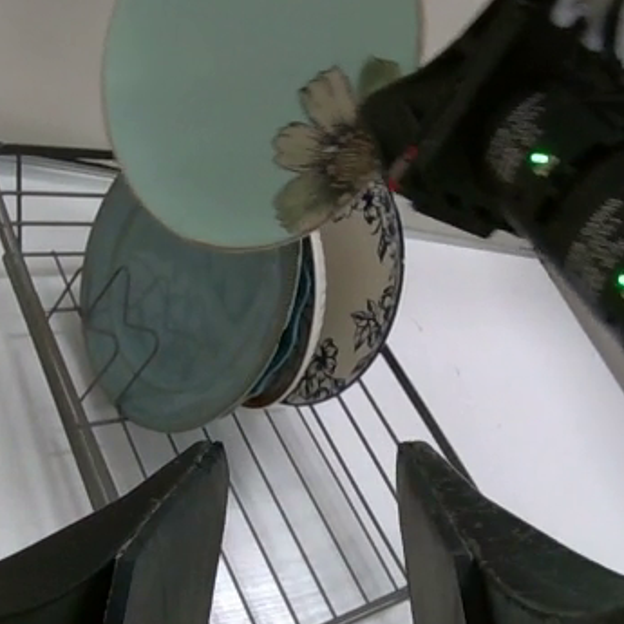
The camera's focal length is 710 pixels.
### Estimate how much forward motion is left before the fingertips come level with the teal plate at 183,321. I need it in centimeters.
26.1 centimeters

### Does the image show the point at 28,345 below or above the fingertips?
Above

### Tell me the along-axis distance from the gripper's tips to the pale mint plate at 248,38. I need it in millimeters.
296 millimeters

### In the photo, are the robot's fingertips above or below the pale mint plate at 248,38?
Below

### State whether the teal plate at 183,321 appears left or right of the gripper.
Left

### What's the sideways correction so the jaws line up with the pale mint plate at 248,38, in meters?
0.040 meters left

